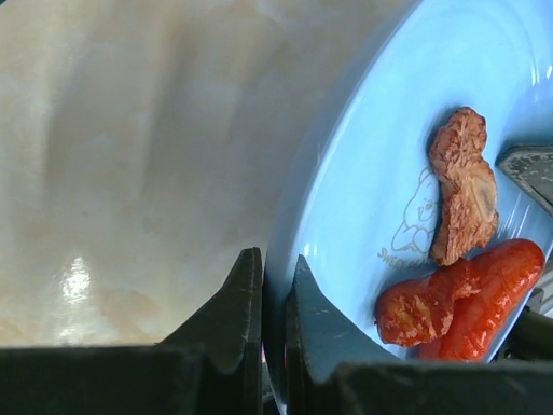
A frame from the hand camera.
- the point at (459,245) distance from viewpoint (centimeters): 20.2
- the point at (236,257)–the point at (459,245) distance (centimeters): 9.7
- extra camera distance the point at (509,123) compared to the point at (146,254) (centimeters): 5.0
- proximity winner the point at (40,216) vs the point at (236,257): point at (40,216)
- the point at (323,348) camera depth (centimeters): 7.7
- the point at (135,58) depth from viewpoint (centimeters): 14.1
